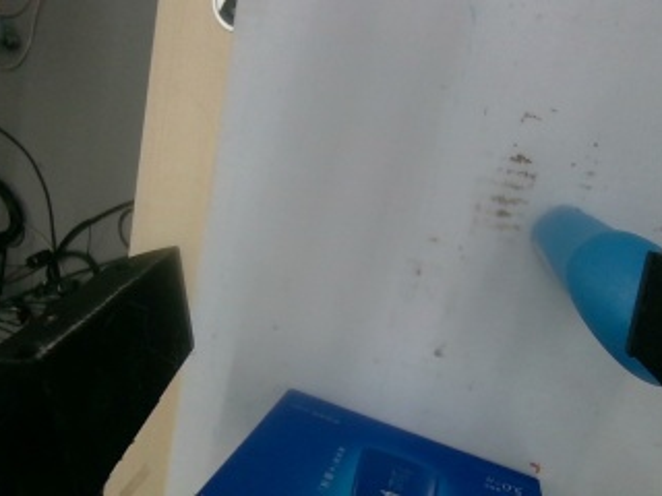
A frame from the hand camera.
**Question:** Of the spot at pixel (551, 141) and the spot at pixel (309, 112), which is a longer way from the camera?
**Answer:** The spot at pixel (309, 112)

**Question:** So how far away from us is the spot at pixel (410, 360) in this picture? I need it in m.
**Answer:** Approximately 0.403 metres

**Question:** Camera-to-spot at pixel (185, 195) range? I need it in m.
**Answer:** Approximately 0.456 metres

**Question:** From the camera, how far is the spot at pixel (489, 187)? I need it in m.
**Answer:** Approximately 0.358 metres

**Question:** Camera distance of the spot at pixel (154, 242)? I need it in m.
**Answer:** Approximately 0.475 metres

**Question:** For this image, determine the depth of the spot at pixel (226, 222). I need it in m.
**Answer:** Approximately 0.433 metres

